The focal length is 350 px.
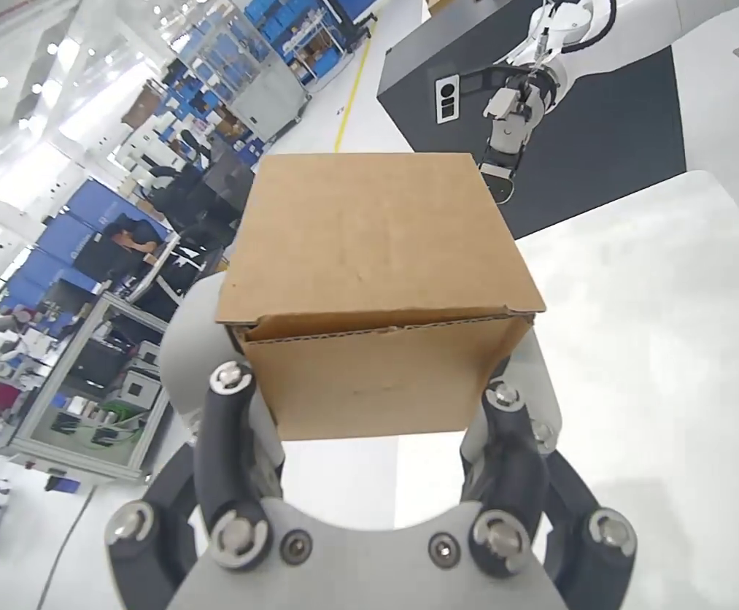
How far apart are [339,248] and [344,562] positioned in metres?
0.07

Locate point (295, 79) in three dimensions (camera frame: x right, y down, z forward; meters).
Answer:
(-1.309, -3.970, 6.018)

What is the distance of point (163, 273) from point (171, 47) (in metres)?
4.99

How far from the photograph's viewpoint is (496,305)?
8.8cm

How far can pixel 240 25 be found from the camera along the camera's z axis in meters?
5.49

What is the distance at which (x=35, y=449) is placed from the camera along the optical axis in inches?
83.97

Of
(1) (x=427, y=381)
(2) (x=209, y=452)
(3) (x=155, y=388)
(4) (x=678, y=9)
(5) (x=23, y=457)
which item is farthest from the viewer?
(3) (x=155, y=388)

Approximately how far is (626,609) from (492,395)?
472mm

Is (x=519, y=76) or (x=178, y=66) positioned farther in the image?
(x=178, y=66)

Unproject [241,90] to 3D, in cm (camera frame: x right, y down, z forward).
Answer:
(-217.5, -365.9, 581.1)

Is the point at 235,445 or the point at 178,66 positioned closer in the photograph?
the point at 235,445

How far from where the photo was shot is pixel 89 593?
233.2 cm

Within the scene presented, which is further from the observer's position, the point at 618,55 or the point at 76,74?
the point at 76,74

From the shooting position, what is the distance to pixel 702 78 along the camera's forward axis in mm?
1418

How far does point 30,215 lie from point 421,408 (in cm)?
720.1

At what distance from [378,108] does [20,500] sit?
7.38 meters

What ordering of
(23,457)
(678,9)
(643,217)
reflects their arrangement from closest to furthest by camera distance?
(678,9) < (643,217) < (23,457)

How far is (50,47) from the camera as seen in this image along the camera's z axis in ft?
16.82

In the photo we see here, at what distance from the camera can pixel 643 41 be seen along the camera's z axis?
0.39 metres

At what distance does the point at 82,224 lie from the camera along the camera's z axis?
4.32m

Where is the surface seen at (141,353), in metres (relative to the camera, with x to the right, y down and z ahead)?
(-1.942, 0.414, 2.918)

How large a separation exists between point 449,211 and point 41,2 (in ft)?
25.59

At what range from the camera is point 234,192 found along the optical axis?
4.64 meters
